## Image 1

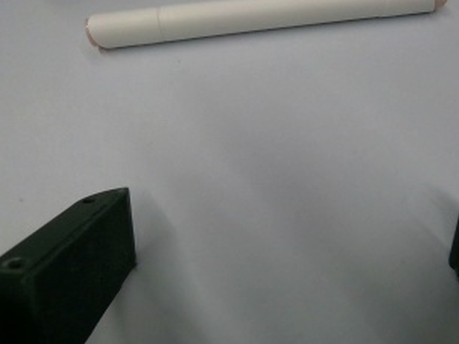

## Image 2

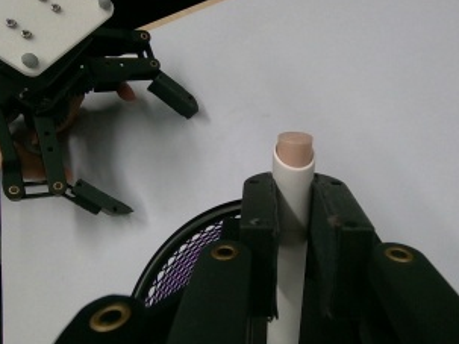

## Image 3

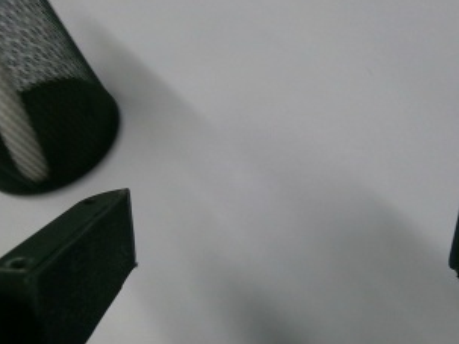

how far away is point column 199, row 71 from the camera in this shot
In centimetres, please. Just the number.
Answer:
22.5
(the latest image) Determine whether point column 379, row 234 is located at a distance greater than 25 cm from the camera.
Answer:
no
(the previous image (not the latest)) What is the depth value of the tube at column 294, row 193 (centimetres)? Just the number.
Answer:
9.2
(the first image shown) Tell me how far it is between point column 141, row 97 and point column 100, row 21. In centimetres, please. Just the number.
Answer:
3.4
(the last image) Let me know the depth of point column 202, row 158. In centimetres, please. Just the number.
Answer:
19.4
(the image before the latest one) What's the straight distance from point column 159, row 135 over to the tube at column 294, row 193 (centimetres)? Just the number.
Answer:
21.0
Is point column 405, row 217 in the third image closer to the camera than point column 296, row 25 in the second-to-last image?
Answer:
yes
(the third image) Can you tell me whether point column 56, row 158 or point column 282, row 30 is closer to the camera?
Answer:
point column 56, row 158
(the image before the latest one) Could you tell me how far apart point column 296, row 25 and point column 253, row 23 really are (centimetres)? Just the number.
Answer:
4.4
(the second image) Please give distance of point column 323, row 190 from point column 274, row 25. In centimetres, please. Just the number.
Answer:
28.0
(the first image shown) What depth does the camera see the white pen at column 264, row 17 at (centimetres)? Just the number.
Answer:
13.0
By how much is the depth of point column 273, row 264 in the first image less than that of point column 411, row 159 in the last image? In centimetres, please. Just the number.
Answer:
8.0
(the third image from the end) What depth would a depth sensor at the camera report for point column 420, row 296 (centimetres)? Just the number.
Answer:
8.8
